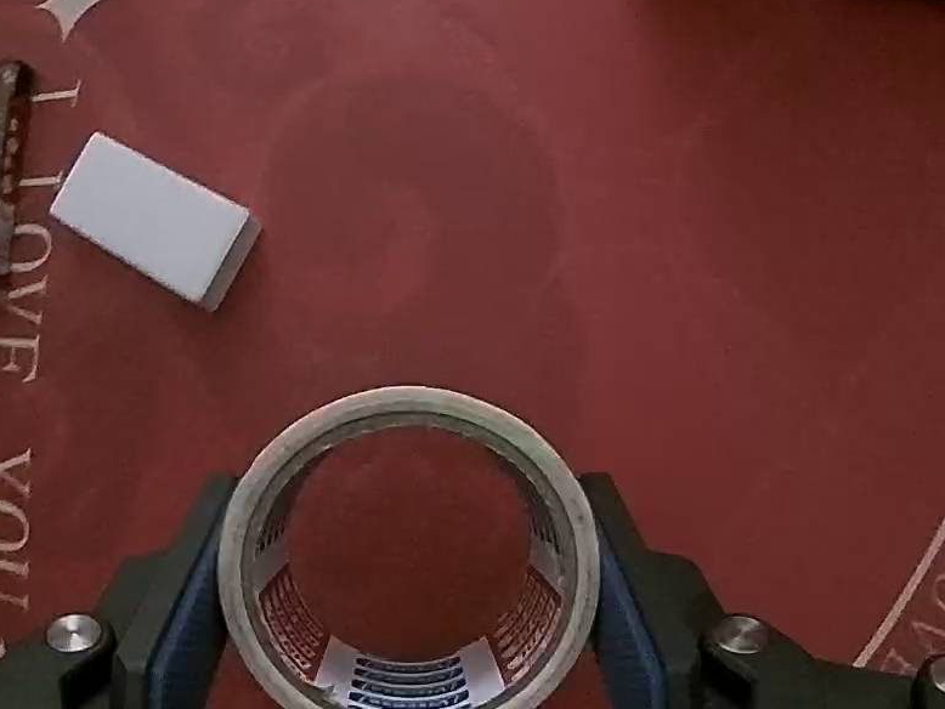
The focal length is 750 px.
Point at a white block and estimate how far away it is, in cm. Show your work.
Pixel: (128, 204)
Endpoints: (130, 265), (178, 175)
Size in pixels = √((178 - 130)² + (265 - 175)²) = 102 px
Physical size ≈ 2.3 cm
Distance from the camera = focal length · physical size / size in pixels = 750 · 2.3 / 102 = 16.9 cm
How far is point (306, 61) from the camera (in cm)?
17.7
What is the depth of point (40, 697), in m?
0.063
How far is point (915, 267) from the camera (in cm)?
14.7
